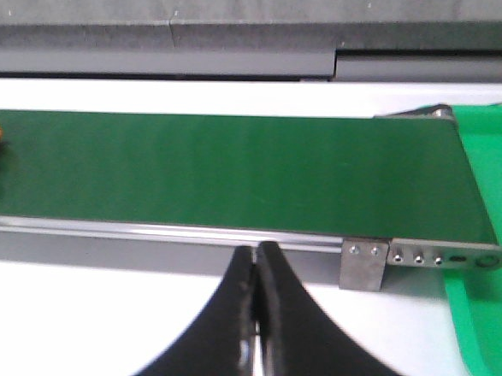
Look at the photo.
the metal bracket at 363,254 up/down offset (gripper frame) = Down: 11cm
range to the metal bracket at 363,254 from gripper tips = 22cm
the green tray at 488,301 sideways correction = Right: 18cm
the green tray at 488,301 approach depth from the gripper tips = 18cm
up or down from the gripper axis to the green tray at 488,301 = Down
